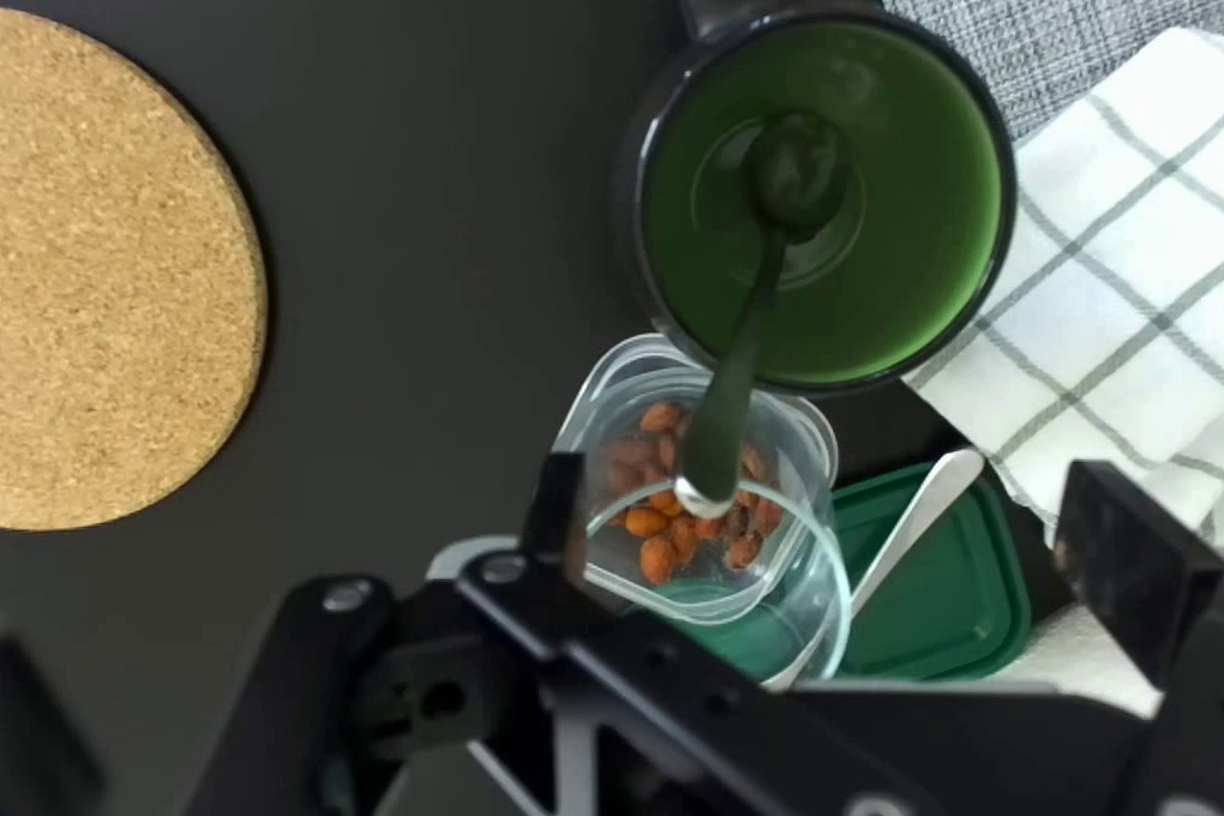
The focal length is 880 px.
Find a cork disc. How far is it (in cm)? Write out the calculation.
Position in the image: (71, 277)
Endpoints: (70, 29), (70, 527)
Apparent size = 527 - 29 = 498 px
Actual size ~ 18.0 cm
Distance from the camera = focal length * actual size / apparent size = 880 * 18.0 / 498 = 31.8 cm
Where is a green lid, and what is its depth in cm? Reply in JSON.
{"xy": [940, 628], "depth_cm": 34.2}
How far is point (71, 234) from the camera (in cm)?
30.8
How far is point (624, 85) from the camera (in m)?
0.301
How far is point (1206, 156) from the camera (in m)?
0.272
